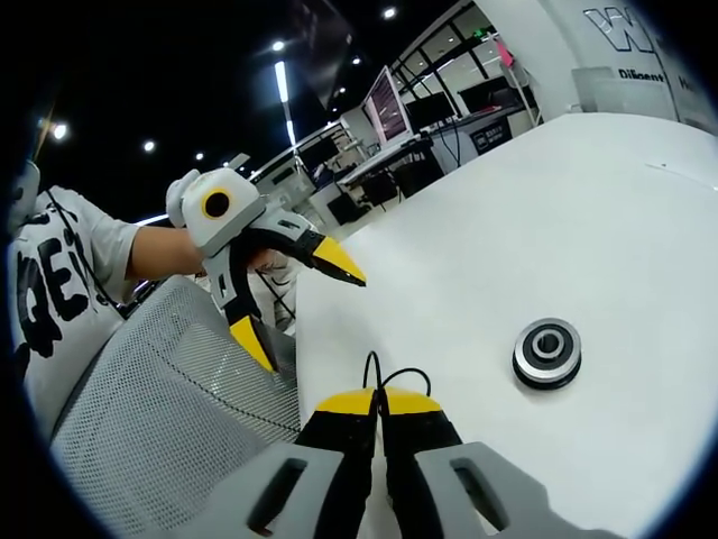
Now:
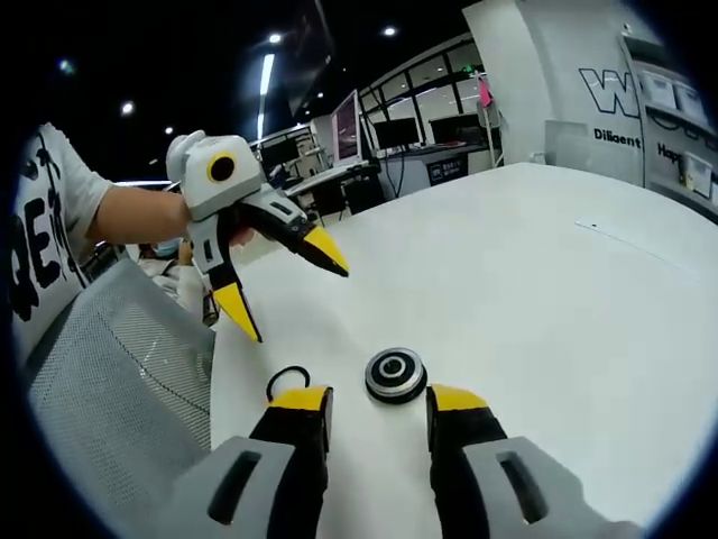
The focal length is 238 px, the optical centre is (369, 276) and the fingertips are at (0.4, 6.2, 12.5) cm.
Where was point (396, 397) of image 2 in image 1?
[553, 382]
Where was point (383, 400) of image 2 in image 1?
[533, 386]
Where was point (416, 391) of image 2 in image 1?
[573, 372]
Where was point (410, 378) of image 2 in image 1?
[569, 358]
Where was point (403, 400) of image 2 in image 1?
[557, 384]
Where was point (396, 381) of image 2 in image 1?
[553, 361]
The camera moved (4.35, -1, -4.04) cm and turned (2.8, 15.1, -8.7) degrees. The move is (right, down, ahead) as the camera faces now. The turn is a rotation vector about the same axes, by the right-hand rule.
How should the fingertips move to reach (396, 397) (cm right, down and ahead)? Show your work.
Match in image 1: (553, 382)
Lens distortion: too large to triangulate
Estimated depth ~ 14.7 cm
Right of the camera ~ 1.8 cm
Down from the camera ~ 8.3 cm
From the fingertips = (right, down, depth) - fingertips = (1.8, 8.3, 14.7) - (0.4, 6.2, 12.5) = (1.4, 2.1, 2.2) cm
If I closed now, would that point be between the fingertips? no
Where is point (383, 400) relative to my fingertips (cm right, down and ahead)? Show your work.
Match in image 1: (533, 386)
Lens distortion: too large to triangulate
Estimated depth ~ 15.1 cm
Right of the camera ~ 0.9 cm
Down from the camera ~ 8.7 cm
From the fingertips = (right, down, depth) - fingertips = (0.9, 8.7, 15.1) - (0.4, 6.2, 12.5) = (0.5, 2.5, 2.6) cm
If I closed now, would that point be between the fingertips? no
